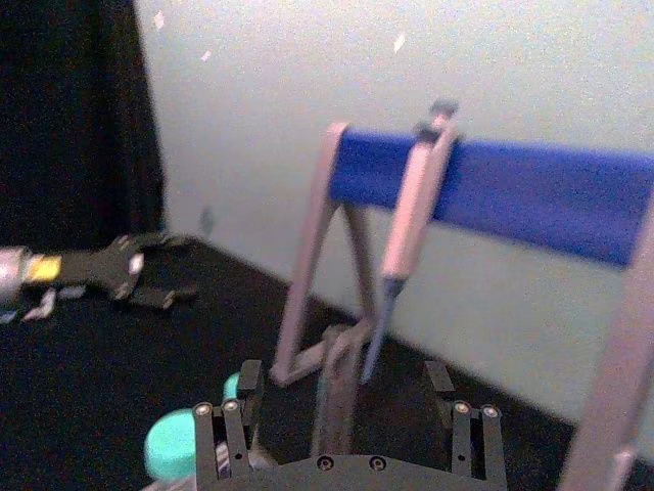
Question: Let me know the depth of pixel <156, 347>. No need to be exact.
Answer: The camera is separated from pixel <156, 347> by 20 in.

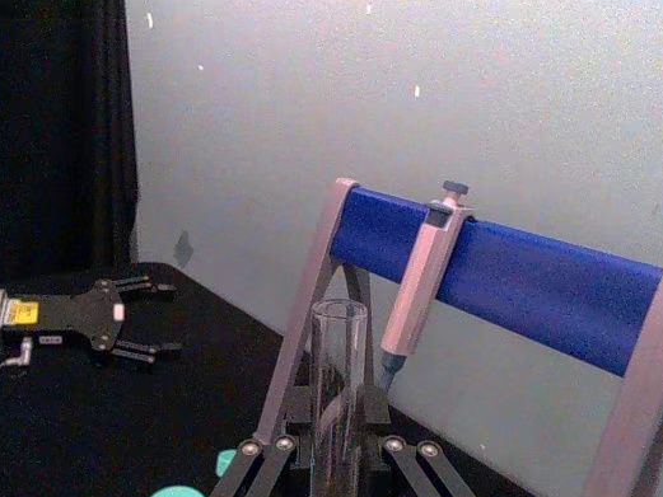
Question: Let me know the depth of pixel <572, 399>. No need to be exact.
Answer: The camera is separated from pixel <572, 399> by 18 in.

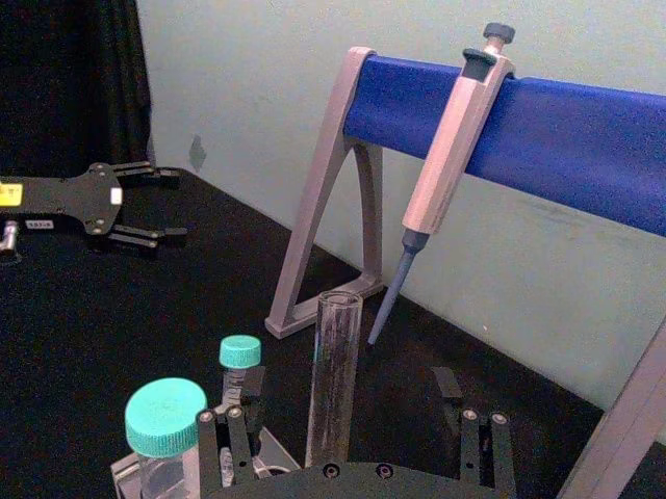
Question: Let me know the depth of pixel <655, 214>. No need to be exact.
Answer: The camera is separated from pixel <655, 214> by 8 in.

